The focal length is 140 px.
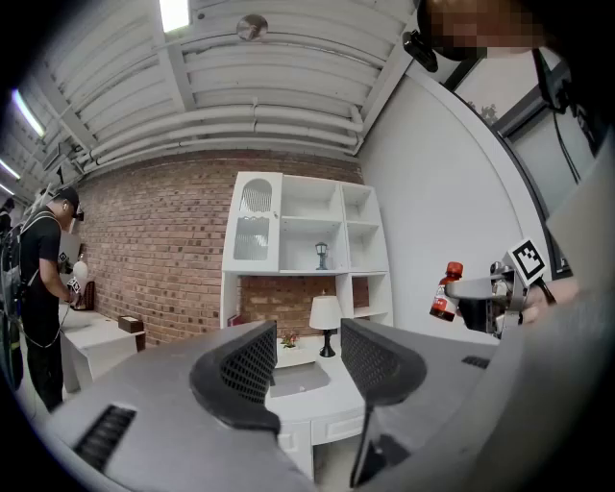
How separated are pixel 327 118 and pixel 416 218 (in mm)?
1093

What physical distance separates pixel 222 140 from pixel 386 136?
1.589 meters

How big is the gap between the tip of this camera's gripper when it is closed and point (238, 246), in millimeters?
740

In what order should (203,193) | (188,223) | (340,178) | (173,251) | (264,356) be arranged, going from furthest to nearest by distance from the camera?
(340,178) > (203,193) > (188,223) > (173,251) > (264,356)

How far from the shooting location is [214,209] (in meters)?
1.089

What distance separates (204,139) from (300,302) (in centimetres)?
177.1

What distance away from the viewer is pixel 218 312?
35.25 inches

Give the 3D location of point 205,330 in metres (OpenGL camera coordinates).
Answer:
(-0.739, -0.617, -0.837)

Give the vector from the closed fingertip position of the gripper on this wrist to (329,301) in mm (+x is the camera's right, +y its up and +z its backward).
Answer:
(121, -275, -702)

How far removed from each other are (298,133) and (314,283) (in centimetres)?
134.2

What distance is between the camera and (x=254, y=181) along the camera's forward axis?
87.0cm

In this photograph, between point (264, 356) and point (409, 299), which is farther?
point (409, 299)

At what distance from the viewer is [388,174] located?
1.105m

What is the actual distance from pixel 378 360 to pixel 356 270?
81.0 cm

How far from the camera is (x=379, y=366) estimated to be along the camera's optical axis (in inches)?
2.58

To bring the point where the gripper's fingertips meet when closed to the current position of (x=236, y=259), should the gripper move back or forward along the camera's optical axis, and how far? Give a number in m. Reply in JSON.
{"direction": "forward", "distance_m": 0.608}

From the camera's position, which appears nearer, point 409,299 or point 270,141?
point 409,299

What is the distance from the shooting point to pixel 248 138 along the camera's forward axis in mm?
1178

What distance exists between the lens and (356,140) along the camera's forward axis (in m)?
1.224

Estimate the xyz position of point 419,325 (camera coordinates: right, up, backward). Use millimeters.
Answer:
(730, -521, -732)

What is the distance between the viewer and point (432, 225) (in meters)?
0.721

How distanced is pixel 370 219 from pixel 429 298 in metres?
0.691

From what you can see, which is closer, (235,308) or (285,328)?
(235,308)

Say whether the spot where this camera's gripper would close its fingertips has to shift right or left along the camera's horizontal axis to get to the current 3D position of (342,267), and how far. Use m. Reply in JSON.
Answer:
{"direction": "right", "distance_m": 0.214}

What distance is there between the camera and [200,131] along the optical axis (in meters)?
0.963

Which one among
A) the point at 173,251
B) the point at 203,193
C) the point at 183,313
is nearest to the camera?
the point at 183,313

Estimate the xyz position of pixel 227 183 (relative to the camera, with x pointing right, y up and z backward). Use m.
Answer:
(-0.731, 0.572, -1.174)
